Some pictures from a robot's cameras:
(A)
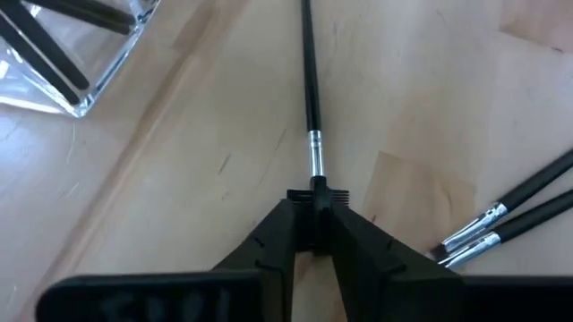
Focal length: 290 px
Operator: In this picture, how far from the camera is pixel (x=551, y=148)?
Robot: about 5 inches
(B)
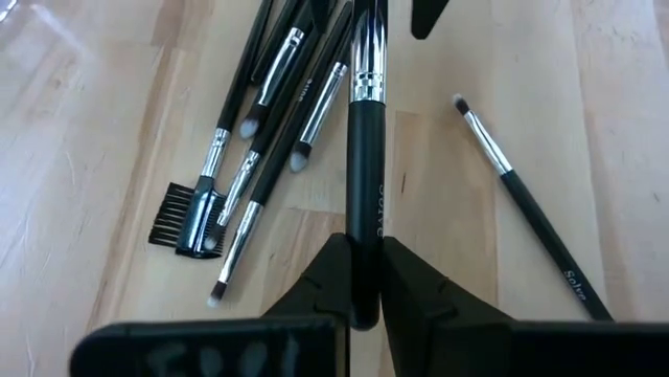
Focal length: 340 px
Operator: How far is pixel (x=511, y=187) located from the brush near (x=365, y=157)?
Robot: about 3 inches
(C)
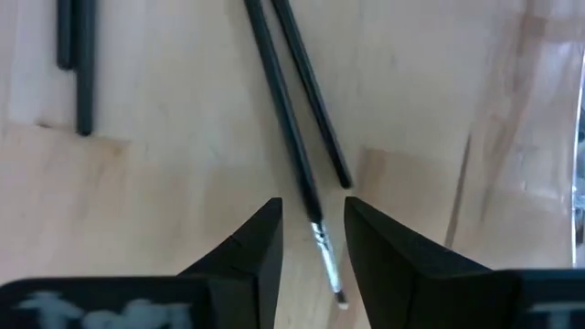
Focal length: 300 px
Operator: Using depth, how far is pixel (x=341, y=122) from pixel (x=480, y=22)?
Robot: about 3 inches
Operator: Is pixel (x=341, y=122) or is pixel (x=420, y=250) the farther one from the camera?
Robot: pixel (x=341, y=122)
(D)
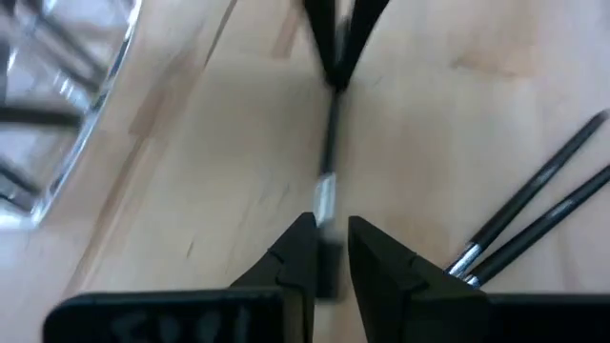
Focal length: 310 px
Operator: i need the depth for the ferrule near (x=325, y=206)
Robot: about 5 inches
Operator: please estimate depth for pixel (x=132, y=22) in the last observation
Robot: about 7 inches
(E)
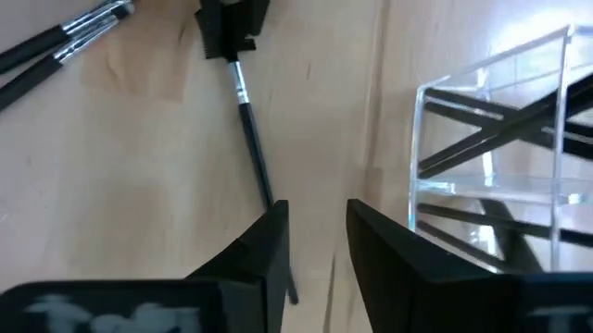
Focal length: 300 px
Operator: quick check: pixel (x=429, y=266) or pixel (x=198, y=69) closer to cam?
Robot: pixel (x=429, y=266)
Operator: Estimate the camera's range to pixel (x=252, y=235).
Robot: about 3 inches
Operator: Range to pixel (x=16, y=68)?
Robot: about 5 inches
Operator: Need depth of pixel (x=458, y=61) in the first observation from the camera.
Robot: about 6 inches
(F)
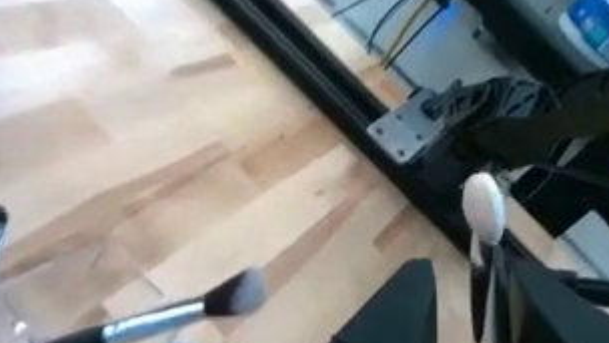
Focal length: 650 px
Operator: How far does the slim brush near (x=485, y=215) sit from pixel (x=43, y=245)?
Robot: about 13 inches
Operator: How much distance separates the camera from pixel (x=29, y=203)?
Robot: about 16 inches
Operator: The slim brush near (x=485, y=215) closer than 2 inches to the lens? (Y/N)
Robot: N
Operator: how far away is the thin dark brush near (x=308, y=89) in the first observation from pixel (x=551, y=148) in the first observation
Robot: about 4 inches
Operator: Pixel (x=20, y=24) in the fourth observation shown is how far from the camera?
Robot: about 7 inches
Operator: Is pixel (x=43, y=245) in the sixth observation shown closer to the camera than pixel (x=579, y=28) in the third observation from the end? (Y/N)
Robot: N
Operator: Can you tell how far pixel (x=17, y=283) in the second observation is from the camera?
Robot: about 5 inches
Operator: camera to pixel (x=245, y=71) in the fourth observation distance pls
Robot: about 7 inches
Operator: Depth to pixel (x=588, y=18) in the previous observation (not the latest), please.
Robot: about 8 inches
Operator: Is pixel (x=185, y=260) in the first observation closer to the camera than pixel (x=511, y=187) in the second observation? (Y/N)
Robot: Y
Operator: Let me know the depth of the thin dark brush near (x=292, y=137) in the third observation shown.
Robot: about 4 inches
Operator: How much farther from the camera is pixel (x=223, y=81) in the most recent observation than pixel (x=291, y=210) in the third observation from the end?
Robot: 18 inches
